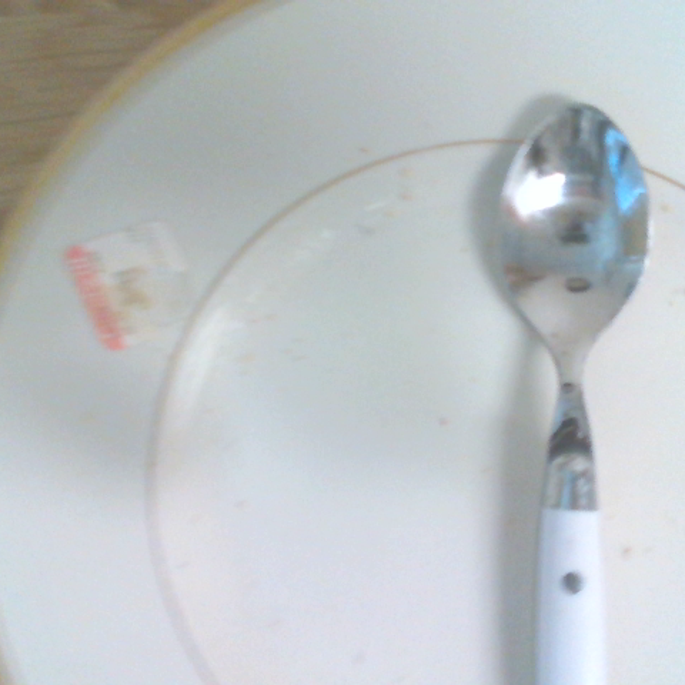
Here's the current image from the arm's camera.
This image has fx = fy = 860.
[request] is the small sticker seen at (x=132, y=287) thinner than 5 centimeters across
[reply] yes
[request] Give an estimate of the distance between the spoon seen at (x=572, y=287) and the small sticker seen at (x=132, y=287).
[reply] 11.0 centimeters
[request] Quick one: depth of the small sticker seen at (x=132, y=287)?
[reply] 21.8 centimeters
